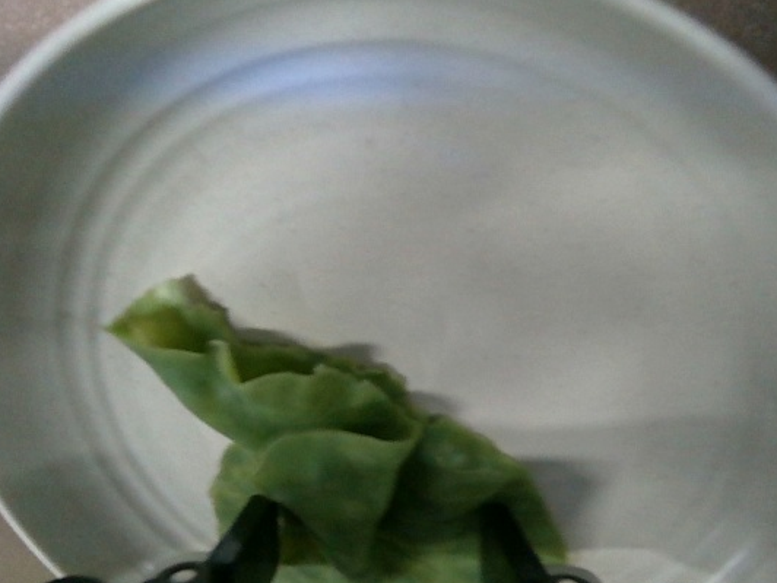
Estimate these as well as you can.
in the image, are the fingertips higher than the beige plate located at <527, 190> No.
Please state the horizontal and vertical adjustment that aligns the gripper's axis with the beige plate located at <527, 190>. Approximately 3.1 cm to the right and 9.2 cm up.
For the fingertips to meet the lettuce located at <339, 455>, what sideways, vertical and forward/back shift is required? Approximately 0.5 cm to the left, 4.1 cm up and 4.7 cm back.
